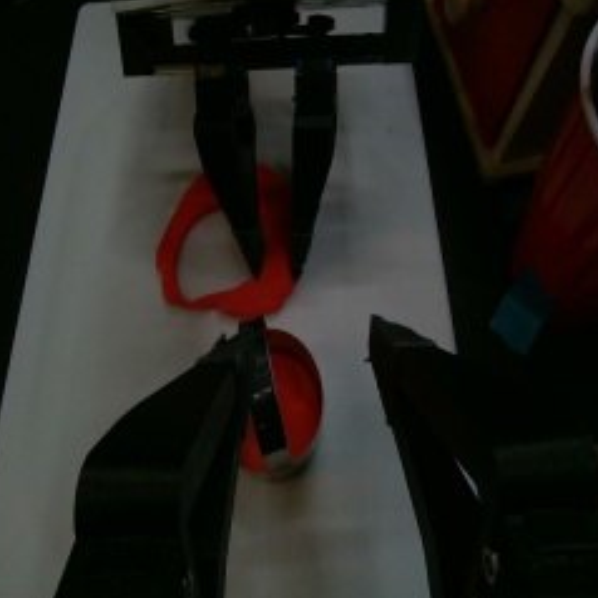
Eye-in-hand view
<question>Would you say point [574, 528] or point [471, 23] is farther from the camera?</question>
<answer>point [471, 23]</answer>
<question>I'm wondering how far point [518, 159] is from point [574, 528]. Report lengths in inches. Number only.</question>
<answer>9.0</answer>
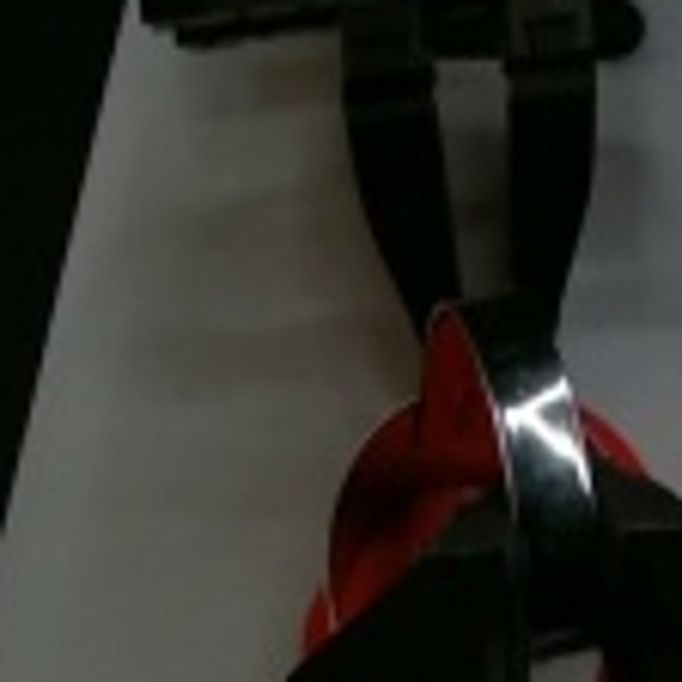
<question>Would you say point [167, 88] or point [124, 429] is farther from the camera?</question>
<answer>point [167, 88]</answer>
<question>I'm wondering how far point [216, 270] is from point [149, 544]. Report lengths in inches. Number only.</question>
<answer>2.5</answer>
